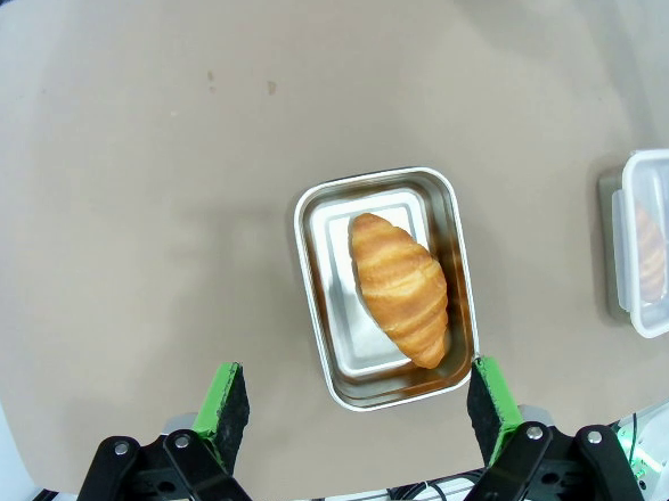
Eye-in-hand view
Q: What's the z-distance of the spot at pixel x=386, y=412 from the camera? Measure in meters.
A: Estimated at 0.378 meters.
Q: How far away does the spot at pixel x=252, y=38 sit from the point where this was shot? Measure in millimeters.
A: Estimated at 347 millimeters.
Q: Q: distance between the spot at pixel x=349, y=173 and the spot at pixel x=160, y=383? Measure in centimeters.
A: It's about 26.7 centimeters.
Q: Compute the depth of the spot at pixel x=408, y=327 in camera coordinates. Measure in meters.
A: Looks like 0.329 meters.
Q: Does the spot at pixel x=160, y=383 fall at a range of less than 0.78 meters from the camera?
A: Yes
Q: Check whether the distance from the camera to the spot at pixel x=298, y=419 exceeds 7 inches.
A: Yes
